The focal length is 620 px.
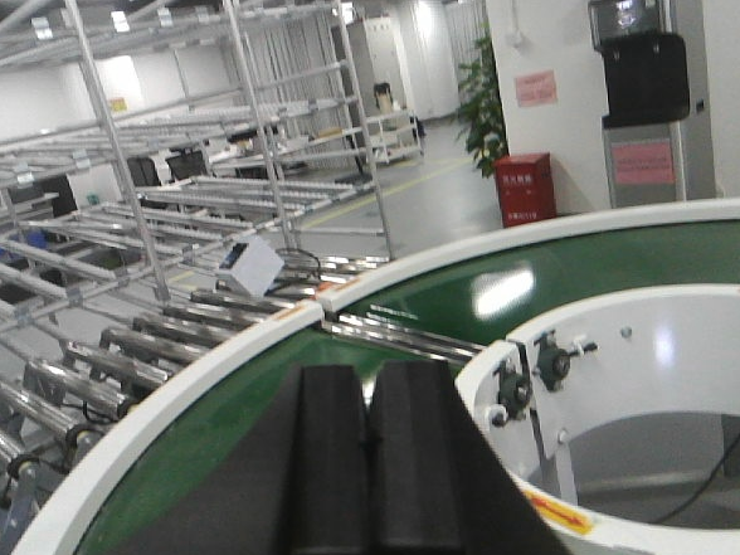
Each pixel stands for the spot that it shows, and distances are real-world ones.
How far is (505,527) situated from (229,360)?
117.5cm

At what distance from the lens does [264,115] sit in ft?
7.245

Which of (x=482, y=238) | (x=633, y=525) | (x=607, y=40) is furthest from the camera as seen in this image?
(x=607, y=40)

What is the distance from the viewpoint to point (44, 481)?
1.135 meters

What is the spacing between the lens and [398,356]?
112.9 cm

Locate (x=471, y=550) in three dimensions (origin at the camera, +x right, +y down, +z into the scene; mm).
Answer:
(12, 32, 74)

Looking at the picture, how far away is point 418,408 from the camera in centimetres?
10.1

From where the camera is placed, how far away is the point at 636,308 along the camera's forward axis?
107.1cm

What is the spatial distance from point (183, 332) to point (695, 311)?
1132mm

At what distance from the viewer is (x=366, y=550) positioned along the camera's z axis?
8.0 centimetres

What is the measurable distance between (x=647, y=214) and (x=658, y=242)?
147mm

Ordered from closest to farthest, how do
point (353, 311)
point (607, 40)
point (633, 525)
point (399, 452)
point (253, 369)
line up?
point (399, 452) → point (633, 525) → point (253, 369) → point (353, 311) → point (607, 40)

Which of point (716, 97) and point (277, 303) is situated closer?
point (277, 303)

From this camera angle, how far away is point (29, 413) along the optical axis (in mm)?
1362

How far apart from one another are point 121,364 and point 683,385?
1.166m

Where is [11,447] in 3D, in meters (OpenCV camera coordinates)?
(-0.726, 0.344, 1.274)

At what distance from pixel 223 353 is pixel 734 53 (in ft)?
9.504

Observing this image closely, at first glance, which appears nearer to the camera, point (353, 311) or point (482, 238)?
point (353, 311)

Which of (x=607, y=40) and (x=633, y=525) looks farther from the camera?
(x=607, y=40)

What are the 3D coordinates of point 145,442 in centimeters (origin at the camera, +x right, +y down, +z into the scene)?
(-36.1, 26.5, 101.1)

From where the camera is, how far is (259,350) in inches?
50.03

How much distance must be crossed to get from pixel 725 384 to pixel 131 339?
1.318m

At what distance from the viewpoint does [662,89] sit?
2894mm
